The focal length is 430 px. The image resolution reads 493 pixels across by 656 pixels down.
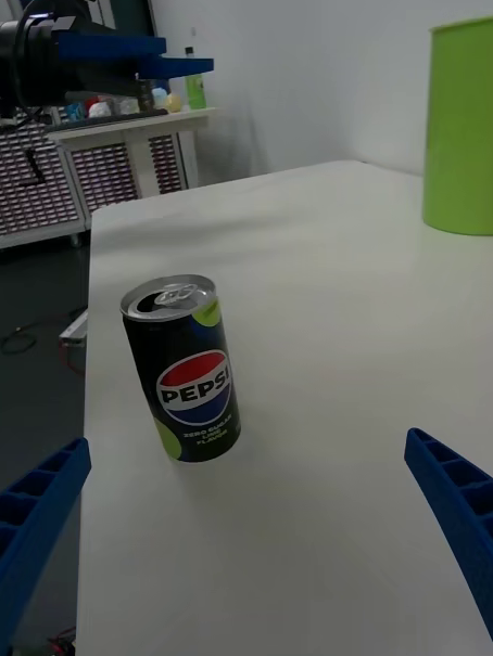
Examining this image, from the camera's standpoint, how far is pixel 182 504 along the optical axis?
233mm

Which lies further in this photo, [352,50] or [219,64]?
[219,64]

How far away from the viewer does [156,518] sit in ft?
0.745

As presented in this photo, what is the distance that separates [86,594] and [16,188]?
3.584m

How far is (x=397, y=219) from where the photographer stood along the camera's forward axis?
592 mm

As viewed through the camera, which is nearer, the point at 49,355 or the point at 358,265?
the point at 358,265

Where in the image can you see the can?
(184, 367)

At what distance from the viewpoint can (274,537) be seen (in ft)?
0.688

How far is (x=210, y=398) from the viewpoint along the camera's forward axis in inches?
9.28

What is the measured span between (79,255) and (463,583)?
336.8 cm

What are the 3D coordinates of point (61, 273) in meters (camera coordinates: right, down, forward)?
(-1.259, -0.370, 2.888)

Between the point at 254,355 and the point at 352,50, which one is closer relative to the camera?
the point at 254,355

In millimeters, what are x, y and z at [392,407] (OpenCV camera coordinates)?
(95, 52, 278)

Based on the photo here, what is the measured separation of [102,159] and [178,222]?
2932 millimetres

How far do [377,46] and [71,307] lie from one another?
2071 millimetres

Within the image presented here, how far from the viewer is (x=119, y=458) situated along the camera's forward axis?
268 millimetres

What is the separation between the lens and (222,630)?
17.6 centimetres

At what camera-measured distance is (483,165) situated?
0.471 metres
